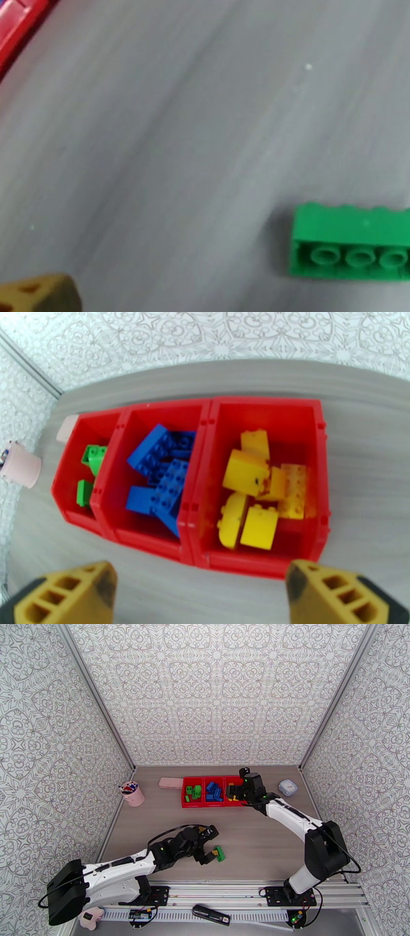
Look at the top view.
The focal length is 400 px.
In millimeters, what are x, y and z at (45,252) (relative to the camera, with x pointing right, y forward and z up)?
(-99, 223, -61)

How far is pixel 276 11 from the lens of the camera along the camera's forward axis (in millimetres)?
236

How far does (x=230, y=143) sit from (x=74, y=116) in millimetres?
105

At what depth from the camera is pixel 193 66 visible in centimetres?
23.7

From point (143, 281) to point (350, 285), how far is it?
108mm

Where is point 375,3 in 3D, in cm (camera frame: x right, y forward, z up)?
(10.9, 22.2, 9.6)

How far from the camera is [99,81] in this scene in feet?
0.819

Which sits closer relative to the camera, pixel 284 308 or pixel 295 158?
pixel 284 308

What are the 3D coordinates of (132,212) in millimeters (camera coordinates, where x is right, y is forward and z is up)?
(-41, 218, -32)

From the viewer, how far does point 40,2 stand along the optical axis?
0.248m

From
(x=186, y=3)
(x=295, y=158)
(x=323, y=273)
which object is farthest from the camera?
(x=186, y=3)

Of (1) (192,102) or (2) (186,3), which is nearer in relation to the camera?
(1) (192,102)

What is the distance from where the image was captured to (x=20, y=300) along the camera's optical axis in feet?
0.251

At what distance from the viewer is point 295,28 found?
0.229 metres

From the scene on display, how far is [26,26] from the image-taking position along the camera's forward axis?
24.9cm

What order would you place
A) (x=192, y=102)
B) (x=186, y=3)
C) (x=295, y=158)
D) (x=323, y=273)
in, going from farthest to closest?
(x=186, y=3), (x=192, y=102), (x=295, y=158), (x=323, y=273)

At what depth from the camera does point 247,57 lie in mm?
230

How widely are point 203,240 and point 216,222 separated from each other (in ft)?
0.039

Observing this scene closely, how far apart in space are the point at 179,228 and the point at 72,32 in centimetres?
16.5

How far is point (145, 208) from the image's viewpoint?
0.217 meters

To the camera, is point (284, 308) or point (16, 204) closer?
point (284, 308)

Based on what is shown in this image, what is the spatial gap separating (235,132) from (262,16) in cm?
7.9

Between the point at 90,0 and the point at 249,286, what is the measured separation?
9.04 inches
